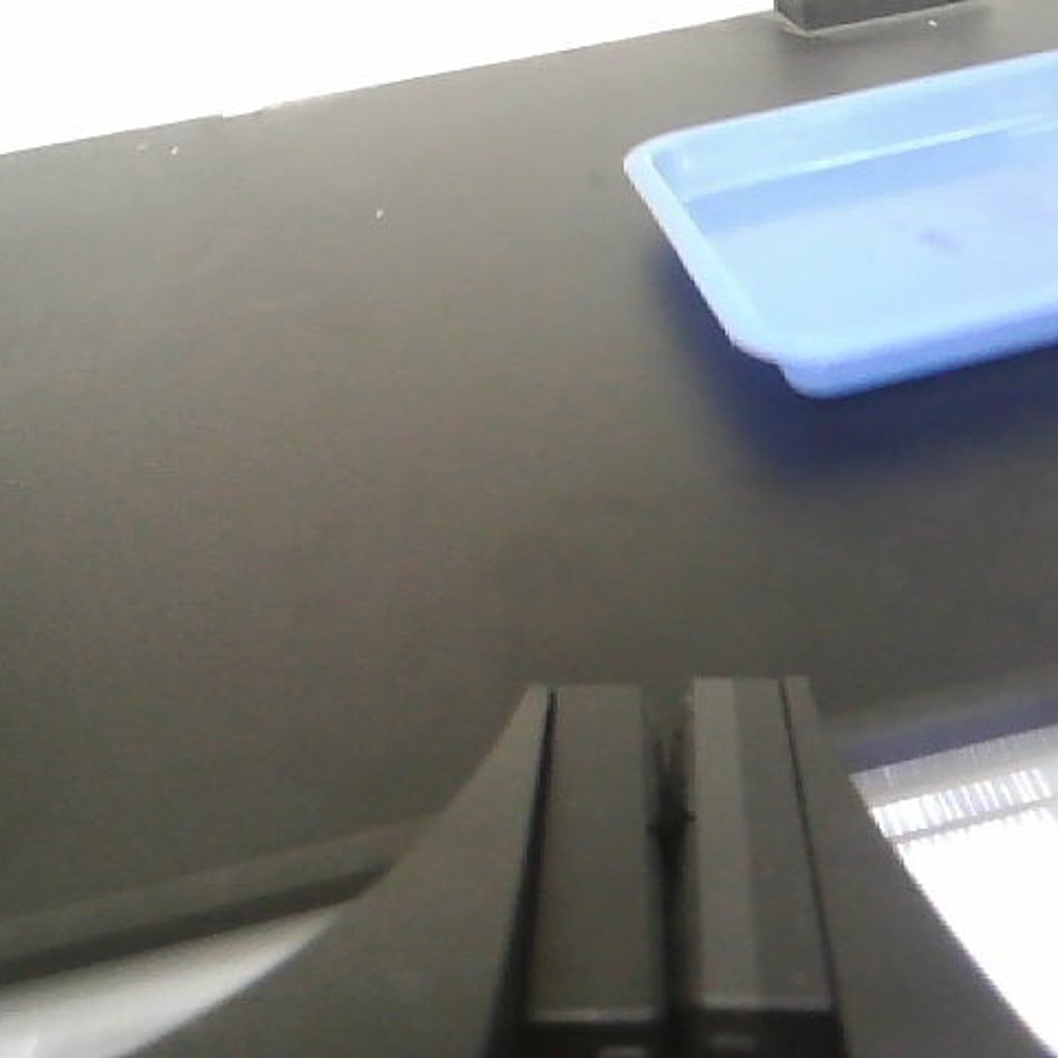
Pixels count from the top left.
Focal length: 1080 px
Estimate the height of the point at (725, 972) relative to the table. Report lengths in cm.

It's 14.9 cm up.

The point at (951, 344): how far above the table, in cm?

Its height is 2.0 cm.

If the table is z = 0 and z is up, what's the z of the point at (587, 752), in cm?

Its height is 14.0 cm.

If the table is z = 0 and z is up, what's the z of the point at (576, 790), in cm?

It's 14.1 cm up.

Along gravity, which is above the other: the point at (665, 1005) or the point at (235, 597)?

The point at (665, 1005) is higher.

